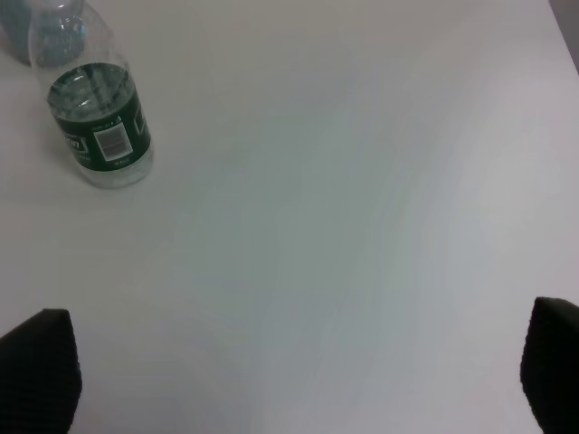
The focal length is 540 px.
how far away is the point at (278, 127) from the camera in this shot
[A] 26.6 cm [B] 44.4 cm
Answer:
[B] 44.4 cm
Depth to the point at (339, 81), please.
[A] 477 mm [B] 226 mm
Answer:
[A] 477 mm
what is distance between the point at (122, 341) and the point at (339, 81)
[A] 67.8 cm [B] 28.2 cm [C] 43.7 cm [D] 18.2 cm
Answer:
[B] 28.2 cm
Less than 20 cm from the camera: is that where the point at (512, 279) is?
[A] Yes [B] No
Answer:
[B] No
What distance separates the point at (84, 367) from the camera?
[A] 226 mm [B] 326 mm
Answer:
[B] 326 mm
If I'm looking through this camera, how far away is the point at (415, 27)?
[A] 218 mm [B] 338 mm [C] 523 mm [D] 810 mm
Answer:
[C] 523 mm
